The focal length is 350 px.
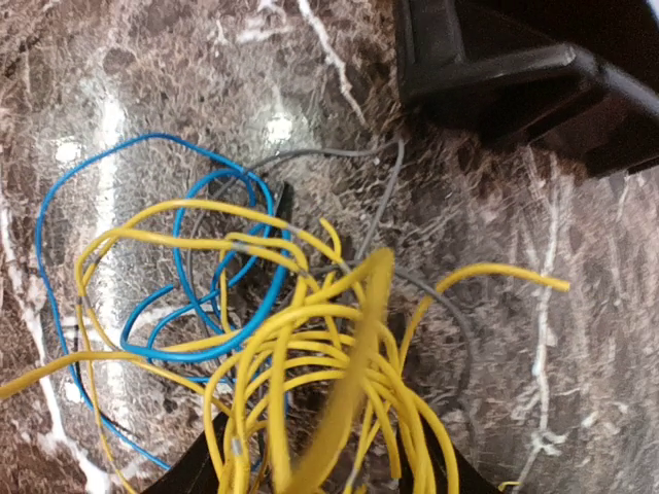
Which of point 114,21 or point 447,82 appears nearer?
point 447,82

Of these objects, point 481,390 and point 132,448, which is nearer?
point 132,448

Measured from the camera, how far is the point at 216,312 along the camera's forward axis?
126mm

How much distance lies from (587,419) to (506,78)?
0.655ft

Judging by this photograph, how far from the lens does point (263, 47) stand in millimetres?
145

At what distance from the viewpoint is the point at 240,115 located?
0.138 meters

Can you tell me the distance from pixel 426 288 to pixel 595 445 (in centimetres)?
17.5

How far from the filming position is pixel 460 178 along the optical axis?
155mm

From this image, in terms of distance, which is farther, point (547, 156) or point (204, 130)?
point (547, 156)

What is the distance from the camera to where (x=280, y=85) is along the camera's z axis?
0.471ft

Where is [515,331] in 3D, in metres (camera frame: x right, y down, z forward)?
(0.095, 0.041, 0.151)

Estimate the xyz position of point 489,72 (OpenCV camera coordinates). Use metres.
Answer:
(0.057, -0.059, 0.099)

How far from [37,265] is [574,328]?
0.266m

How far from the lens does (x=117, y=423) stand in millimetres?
113

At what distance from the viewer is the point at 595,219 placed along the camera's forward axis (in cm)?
17.3

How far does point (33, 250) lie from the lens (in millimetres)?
114

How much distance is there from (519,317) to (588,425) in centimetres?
10.2
